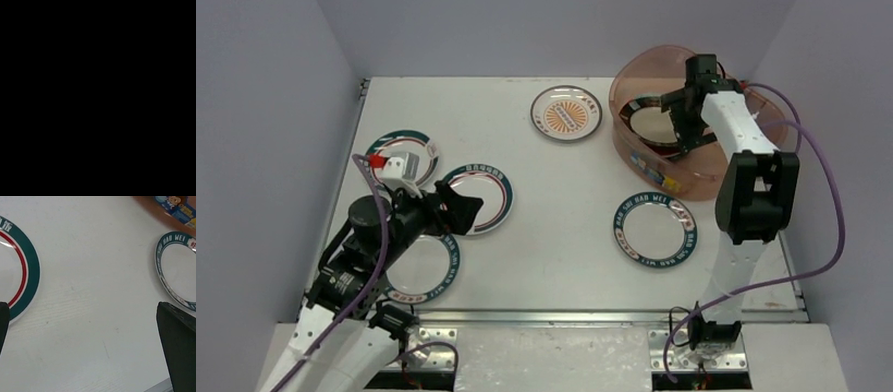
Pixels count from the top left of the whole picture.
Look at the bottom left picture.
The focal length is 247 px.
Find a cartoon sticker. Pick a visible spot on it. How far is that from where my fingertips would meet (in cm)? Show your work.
Where the fingertips would meet: at (82, 307), depth: about 14.9 cm
Cartoon sticker: at (179, 207), depth: about 53.7 cm
Forward = object depth - fingertip depth = 53.7 - 14.9 = 38.8 cm
Right of the fingertips: about 19.8 cm
Down from the fingertips: about -17.6 cm
Distance = sqrt(forward^2 + right^2 + down^2) = sqrt(38.8^2 + 19.8^2 + (-17.6)^2) = 47.0 cm
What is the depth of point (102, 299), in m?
0.453
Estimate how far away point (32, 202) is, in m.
0.461
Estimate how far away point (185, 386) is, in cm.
10.5
